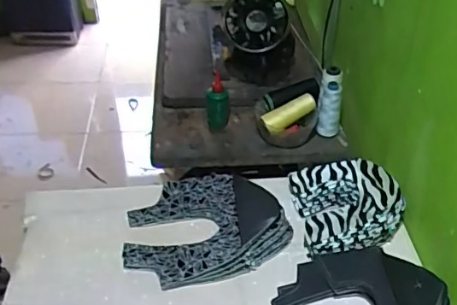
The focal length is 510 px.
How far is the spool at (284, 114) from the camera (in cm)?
99.3
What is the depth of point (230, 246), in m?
0.76
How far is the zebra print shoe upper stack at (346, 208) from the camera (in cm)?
83.8
